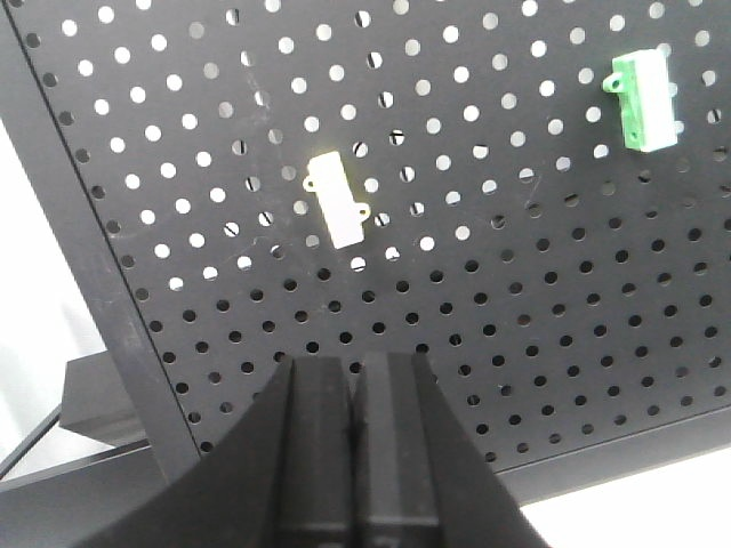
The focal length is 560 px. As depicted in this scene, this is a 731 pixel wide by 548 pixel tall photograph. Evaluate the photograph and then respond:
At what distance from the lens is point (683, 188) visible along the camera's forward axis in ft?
0.790

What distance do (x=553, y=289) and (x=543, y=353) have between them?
3.2cm

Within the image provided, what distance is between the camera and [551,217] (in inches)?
9.43

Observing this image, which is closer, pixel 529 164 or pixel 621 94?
pixel 621 94

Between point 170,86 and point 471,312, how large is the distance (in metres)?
0.157

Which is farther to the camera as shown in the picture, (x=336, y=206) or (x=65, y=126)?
(x=65, y=126)

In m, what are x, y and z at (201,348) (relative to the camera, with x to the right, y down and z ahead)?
(-0.068, 0.045, 0.252)

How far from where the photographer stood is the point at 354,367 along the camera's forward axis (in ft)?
0.780

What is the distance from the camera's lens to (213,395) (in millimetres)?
259

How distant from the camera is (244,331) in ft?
0.833

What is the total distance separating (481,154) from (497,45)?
42 millimetres

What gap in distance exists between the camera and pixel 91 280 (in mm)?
246

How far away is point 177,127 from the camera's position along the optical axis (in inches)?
8.96

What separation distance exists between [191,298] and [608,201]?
0.600 feet

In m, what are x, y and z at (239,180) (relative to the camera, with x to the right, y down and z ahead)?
(-0.047, -0.028, 0.232)

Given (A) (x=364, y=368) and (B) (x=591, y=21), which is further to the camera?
(B) (x=591, y=21)

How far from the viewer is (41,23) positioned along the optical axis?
0.707 feet

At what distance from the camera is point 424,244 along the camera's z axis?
9.44 inches

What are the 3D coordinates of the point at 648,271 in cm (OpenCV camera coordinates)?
(12.8, 1.0, 24.7)

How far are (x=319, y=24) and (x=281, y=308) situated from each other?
0.395ft

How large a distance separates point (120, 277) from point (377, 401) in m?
0.181

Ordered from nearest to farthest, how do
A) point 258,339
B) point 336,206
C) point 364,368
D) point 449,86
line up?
point 364,368 → point 336,206 → point 449,86 → point 258,339

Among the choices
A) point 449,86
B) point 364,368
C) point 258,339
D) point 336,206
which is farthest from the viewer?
point 258,339
